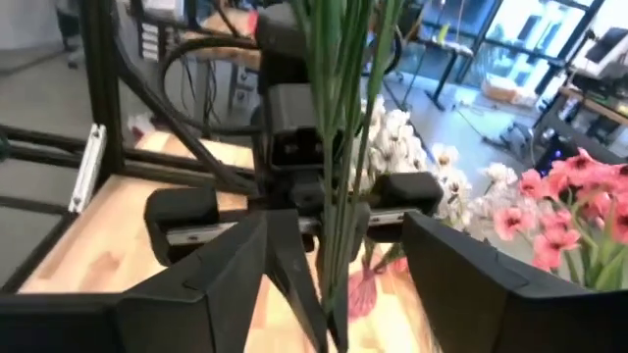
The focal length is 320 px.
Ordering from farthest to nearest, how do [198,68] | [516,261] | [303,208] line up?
[198,68] > [303,208] > [516,261]

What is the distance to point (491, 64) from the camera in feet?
14.317

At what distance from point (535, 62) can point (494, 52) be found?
554 millimetres

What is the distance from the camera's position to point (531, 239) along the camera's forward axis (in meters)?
0.282

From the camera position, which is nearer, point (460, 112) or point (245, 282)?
point (245, 282)

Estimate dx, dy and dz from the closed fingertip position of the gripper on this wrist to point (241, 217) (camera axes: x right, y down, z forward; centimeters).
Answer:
(-5.5, 0.9, 9.3)

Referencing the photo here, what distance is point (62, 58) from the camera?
2.830 m

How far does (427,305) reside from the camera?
3.53 inches

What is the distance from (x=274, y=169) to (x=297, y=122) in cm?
4.0

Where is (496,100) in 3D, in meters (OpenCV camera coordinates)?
(2.611, -1.039, 4.499)

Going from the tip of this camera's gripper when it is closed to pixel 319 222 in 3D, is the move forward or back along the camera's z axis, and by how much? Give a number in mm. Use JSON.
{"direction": "forward", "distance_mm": 98}

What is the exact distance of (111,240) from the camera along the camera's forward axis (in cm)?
49.8

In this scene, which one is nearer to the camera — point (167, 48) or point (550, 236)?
point (550, 236)

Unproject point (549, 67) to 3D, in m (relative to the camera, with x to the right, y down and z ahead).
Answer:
(3.176, -1.422, 4.211)

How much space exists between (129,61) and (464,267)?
1.942 feet

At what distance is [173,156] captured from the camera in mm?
676

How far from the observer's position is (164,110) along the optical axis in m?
0.551

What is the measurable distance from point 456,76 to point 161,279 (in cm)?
502.0

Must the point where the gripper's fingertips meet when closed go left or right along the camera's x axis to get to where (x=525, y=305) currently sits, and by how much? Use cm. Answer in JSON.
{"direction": "right", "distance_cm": 2.7}

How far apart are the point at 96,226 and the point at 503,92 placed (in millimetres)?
5125

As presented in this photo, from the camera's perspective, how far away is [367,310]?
473 millimetres

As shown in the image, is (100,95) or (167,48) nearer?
(100,95)

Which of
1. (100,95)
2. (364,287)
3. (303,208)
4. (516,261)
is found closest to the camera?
(516,261)

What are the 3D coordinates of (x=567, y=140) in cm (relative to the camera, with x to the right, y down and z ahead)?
(232.5, -29.8, 287.0)

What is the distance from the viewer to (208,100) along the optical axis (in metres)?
1.653

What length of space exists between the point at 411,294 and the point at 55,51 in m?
3.652

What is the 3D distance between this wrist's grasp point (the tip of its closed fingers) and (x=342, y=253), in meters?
0.063
